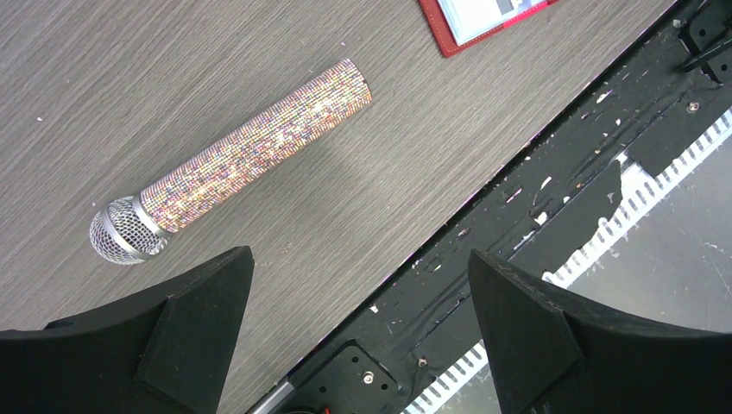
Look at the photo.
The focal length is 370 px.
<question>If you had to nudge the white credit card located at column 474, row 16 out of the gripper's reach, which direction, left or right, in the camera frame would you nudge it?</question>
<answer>right</answer>
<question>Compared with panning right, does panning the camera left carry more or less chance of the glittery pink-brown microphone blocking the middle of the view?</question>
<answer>more</answer>
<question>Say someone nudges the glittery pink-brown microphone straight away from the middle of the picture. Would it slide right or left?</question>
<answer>left</answer>
